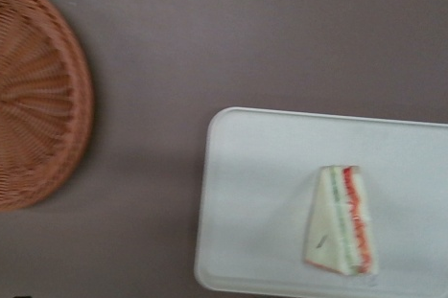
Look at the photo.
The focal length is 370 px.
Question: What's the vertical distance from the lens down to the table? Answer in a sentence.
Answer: It's 49.5 centimeters up.

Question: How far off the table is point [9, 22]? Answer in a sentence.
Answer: It's 1.5 centimeters up.

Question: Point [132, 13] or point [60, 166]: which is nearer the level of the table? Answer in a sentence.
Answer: It's point [132, 13].

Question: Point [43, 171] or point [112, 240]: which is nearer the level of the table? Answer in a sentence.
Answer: It's point [112, 240].

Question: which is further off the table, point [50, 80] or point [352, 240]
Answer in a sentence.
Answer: Point [352, 240] is higher.

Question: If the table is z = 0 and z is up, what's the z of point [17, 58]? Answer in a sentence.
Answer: It's 1.5 centimeters up.

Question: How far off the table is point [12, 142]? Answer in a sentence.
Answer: It's 1.5 centimeters up.

